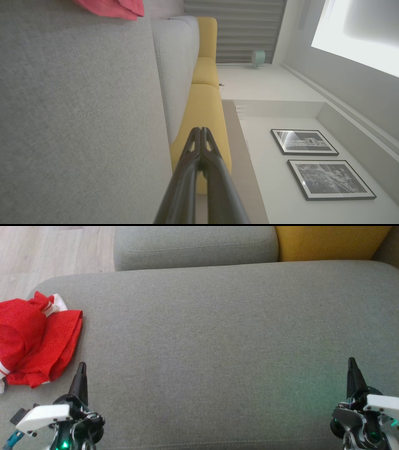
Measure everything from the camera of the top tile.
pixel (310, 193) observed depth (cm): 122.4
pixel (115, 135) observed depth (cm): 20.4
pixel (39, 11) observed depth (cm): 10.5
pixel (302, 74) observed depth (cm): 289.2
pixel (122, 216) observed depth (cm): 23.1
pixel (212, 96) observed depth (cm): 146.1
